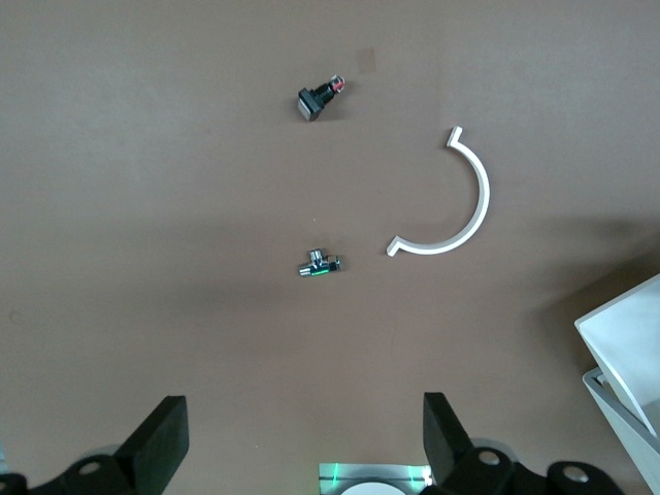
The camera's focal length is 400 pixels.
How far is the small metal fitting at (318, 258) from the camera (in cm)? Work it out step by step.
True span: about 3.8 cm
Edge pixels: (317, 248), (320, 274)
Span in the image = sqrt((320 - 317)^2 + (274 - 248)^2) = 26 px
Distance = focal length * true span / span in the image = 400 * 3.8 / 26 = 58.5 cm
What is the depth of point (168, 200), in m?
0.585
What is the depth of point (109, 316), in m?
0.641
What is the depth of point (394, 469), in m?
0.677
